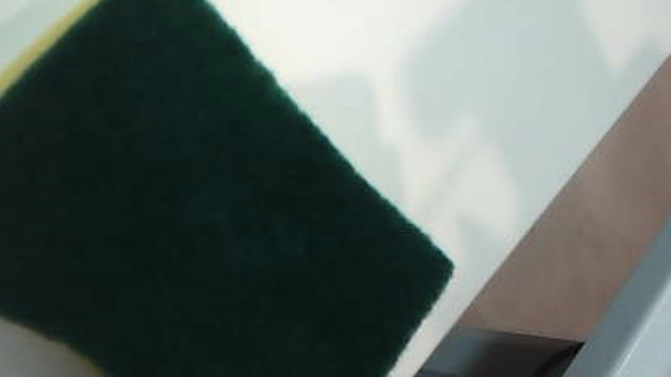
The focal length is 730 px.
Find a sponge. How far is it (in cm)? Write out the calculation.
Location: (135, 198)
Edge pixels: (88, 359), (276, 83)
Apparent span = √((276 - 88)² + (359 - 83)²) = 334 px
Actual span ≈ 6.3 cm
Distance = focal length · actual span / apparent span = 730 · 6.3 / 334 = 13.8 cm
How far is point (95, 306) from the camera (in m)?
0.130
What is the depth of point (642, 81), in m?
0.287
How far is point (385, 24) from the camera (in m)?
0.206
